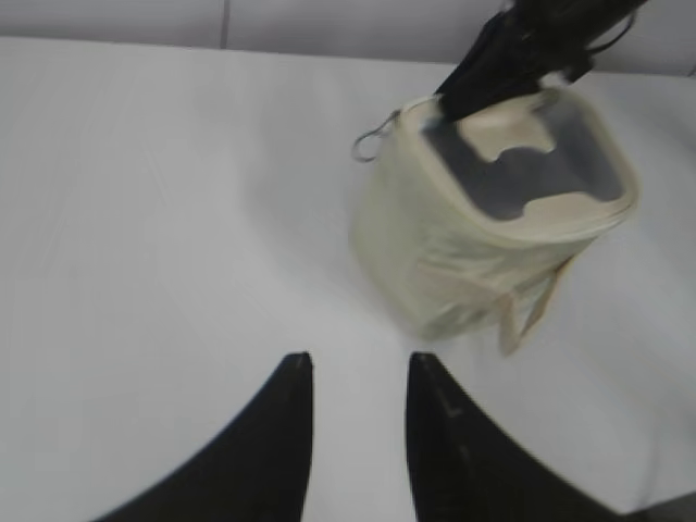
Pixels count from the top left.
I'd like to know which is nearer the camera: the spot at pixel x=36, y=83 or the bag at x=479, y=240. The bag at x=479, y=240.
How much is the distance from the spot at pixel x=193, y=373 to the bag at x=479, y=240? 20 cm.
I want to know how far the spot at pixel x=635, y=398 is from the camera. 42 cm.
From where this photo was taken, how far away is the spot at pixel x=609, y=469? 38 cm.
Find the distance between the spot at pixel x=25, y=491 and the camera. 29 cm.
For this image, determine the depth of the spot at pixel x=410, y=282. 38 cm.
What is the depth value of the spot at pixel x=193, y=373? 35 cm.
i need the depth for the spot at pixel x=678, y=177 62 cm.
